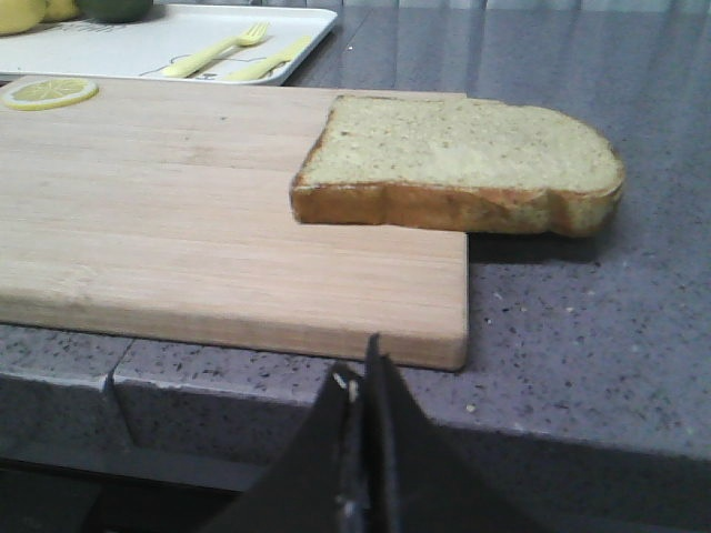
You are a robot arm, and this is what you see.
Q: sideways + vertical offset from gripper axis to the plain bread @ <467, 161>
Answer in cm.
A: 4.7cm to the right / 2.3cm up
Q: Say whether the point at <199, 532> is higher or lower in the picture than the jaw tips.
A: lower
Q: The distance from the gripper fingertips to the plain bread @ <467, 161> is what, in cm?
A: 15.6cm
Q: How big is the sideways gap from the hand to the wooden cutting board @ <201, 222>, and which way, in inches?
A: 2.7in to the left
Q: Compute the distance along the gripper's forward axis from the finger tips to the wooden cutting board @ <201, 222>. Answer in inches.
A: 5.1in
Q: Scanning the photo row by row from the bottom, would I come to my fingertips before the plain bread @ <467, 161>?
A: yes
